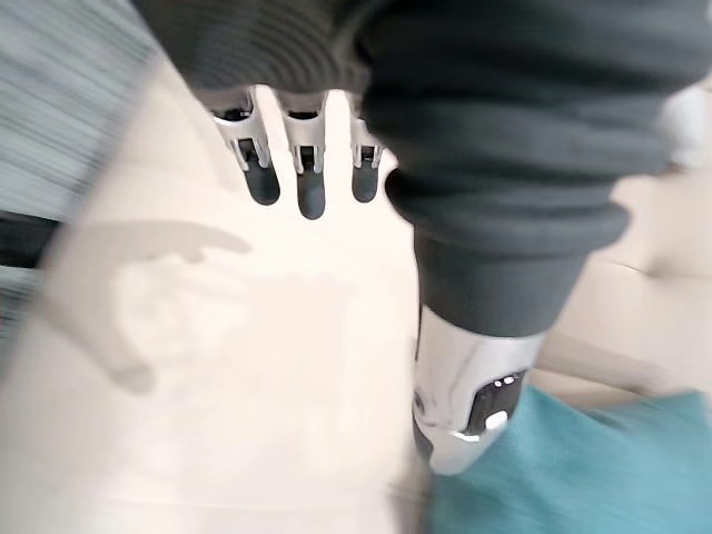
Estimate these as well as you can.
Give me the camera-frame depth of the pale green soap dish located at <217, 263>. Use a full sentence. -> The camera can't see the pale green soap dish from here.
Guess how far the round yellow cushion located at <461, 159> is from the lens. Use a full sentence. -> I can't find the round yellow cushion in this picture.
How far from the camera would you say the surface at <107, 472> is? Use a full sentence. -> The surface at <107, 472> is at a depth of 17.8 centimetres.
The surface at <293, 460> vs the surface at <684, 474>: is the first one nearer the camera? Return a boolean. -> true
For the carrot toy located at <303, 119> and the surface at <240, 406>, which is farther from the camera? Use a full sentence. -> I can't tell, because I don't see any carrot toy.
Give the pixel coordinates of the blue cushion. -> <579, 466>
